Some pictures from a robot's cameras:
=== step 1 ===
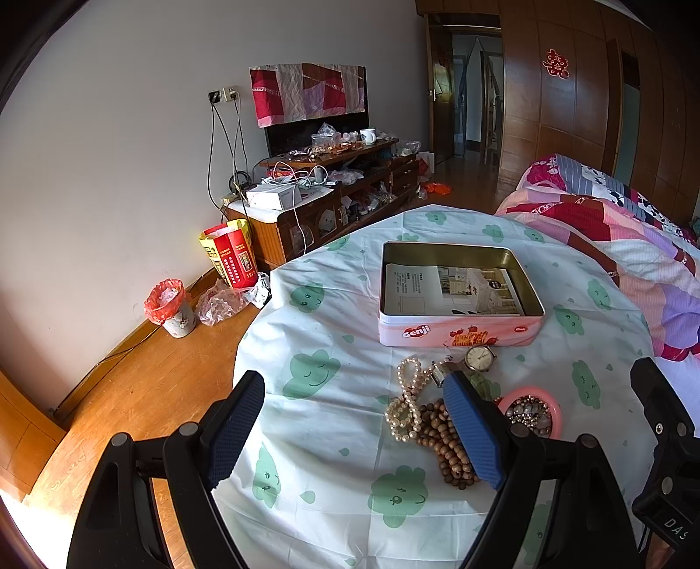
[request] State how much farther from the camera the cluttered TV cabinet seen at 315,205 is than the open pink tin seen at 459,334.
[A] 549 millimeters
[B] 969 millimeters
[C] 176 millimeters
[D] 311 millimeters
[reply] [B]
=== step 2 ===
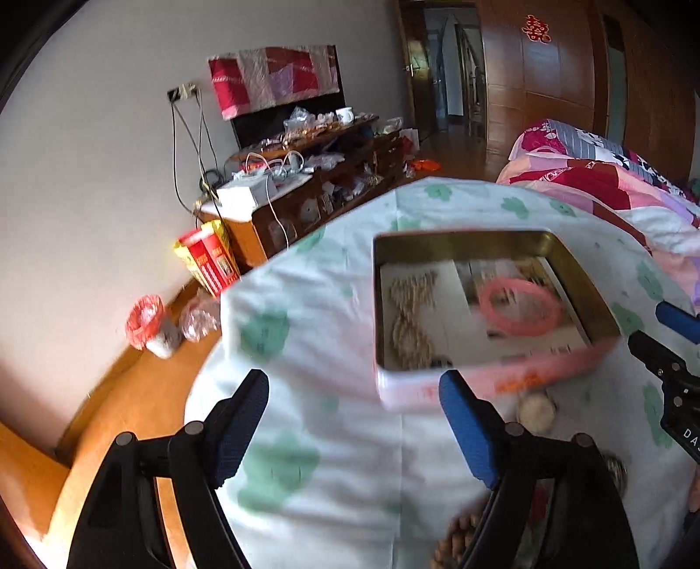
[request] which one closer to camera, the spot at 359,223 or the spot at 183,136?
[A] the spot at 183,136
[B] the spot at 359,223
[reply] [B]
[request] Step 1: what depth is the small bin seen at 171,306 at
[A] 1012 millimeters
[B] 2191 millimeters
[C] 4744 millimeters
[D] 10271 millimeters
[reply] [A]
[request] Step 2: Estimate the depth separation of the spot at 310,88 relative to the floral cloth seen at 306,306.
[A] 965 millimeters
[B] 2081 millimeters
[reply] [A]
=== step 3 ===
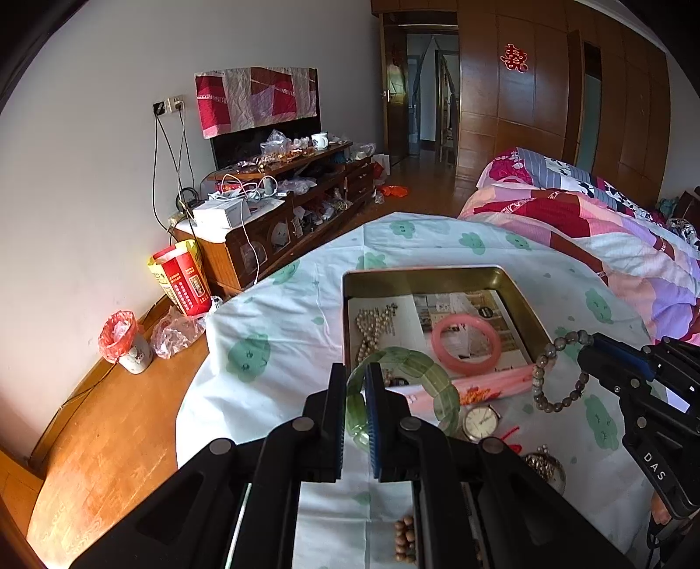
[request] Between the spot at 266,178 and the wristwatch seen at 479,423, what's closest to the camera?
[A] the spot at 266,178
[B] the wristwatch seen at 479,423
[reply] [B]
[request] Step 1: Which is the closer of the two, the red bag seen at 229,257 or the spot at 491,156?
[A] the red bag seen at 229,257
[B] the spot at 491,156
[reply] [A]
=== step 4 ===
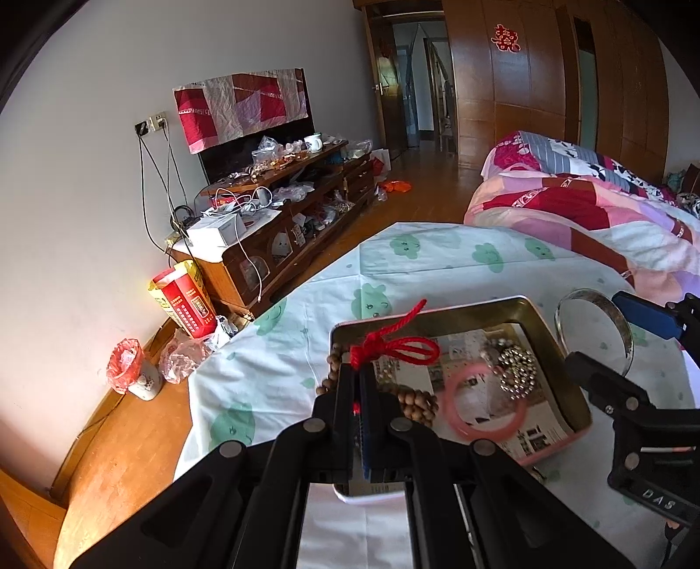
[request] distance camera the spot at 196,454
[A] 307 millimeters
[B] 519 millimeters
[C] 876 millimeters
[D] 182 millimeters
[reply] [D]
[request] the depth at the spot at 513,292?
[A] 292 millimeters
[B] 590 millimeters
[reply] [A]
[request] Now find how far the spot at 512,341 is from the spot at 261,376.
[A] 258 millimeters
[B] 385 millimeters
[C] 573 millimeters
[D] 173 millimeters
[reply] [A]
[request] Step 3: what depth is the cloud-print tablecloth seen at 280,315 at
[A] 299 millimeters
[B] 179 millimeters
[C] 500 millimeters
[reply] [A]
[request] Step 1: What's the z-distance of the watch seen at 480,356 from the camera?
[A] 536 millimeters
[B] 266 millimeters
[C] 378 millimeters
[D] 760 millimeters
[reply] [B]
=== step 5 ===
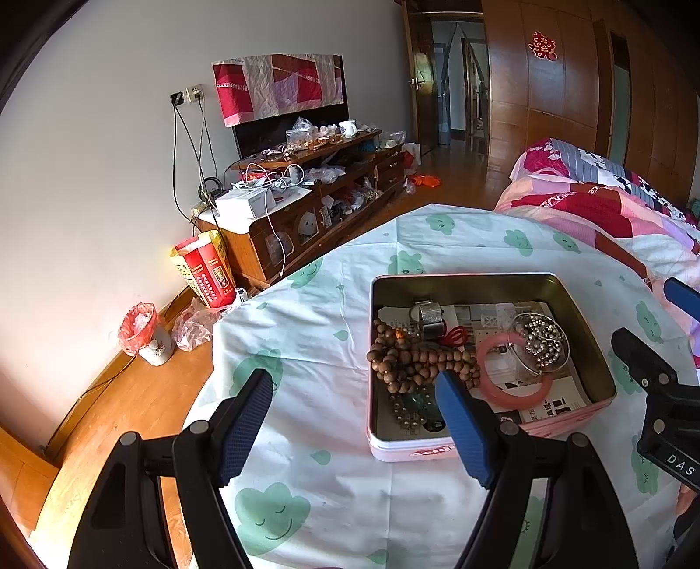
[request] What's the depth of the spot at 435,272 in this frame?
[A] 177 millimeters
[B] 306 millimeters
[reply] [B]
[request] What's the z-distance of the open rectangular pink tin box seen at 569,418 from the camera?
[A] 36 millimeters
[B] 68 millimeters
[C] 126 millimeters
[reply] [C]
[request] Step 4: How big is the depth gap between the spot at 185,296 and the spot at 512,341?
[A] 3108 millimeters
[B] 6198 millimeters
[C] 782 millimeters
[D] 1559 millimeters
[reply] [C]
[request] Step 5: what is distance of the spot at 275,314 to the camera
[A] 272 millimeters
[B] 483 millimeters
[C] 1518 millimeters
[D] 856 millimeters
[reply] [A]
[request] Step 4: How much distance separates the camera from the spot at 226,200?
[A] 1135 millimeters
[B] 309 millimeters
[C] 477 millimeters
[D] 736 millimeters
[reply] [A]
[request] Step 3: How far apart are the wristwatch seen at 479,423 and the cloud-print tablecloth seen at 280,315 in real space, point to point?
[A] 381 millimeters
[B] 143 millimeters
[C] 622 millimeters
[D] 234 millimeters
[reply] [D]
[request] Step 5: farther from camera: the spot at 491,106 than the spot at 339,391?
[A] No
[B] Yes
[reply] [B]
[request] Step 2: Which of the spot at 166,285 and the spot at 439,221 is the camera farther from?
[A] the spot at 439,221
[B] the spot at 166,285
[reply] [B]
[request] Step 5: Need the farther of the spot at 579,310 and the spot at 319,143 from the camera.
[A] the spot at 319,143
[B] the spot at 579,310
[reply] [A]
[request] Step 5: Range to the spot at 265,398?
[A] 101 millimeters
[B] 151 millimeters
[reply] [A]
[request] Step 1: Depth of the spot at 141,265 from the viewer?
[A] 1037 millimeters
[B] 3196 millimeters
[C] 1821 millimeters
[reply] [A]
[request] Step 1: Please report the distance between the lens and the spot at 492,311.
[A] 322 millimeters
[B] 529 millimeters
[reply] [A]
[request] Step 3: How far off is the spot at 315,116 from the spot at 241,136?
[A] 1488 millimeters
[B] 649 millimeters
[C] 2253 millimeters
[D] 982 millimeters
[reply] [B]
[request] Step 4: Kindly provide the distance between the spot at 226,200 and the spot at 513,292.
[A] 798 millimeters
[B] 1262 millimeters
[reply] [B]
